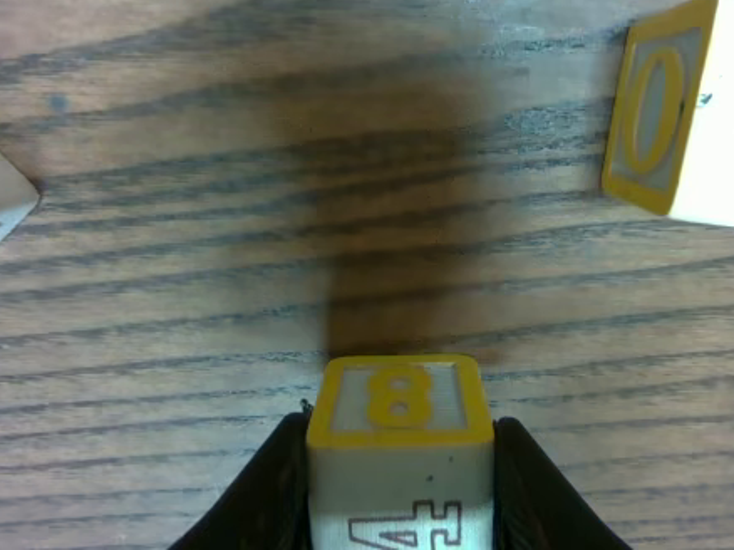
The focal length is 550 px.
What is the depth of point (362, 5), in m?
0.09
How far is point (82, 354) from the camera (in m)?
0.11
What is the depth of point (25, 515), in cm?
11.9
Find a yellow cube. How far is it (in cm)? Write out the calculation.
Location: (399, 441)
Endpoints: (309, 451), (491, 451)
Size in pixels = 491 - 309 = 182 px
Actual size ≈ 2.7 cm
Distance = focal length * actual size / size in pixels = 550 * 2.7 / 182 = 8.2 cm
